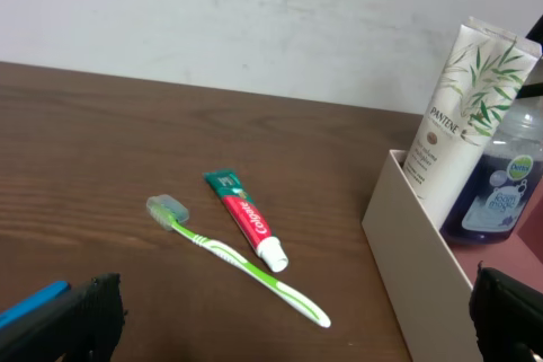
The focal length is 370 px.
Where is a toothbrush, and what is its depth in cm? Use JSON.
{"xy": [168, 211], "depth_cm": 32.4}
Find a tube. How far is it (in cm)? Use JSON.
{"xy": [493, 58], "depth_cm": 23.7}
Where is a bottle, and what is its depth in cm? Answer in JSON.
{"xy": [516, 158], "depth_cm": 29.0}
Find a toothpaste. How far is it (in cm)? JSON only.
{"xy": [223, 181], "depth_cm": 37.5}
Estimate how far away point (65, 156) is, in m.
0.38
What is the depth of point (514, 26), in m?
0.58
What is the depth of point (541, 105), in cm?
28.3
